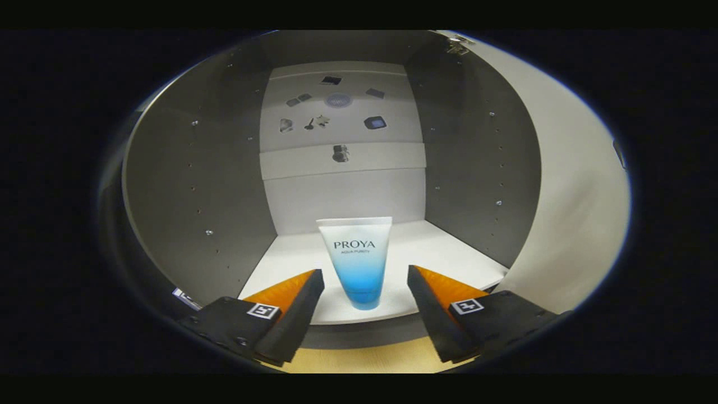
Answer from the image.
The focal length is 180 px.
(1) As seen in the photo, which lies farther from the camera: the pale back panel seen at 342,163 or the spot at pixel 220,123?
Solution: The pale back panel seen at 342,163.
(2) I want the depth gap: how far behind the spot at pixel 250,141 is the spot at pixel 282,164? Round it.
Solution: 3 inches.
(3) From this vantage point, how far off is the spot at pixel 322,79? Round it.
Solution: 13 inches.
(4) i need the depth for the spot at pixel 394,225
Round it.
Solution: 16 inches.
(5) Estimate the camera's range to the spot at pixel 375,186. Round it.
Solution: 17 inches.
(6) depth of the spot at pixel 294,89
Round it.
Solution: 13 inches.
